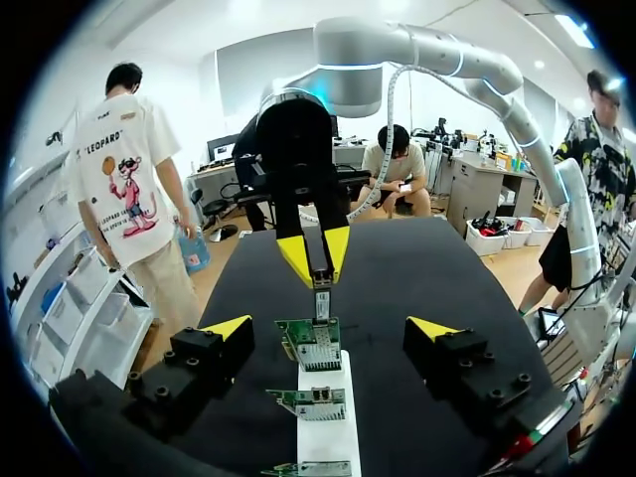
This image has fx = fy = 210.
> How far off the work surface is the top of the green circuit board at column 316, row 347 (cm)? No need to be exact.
14 cm
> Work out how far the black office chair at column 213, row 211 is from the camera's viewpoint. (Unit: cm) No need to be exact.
202 cm
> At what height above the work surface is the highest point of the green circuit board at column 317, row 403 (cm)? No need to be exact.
15 cm
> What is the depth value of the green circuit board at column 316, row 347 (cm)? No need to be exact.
23 cm
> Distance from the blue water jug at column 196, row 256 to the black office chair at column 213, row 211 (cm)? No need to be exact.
58 cm
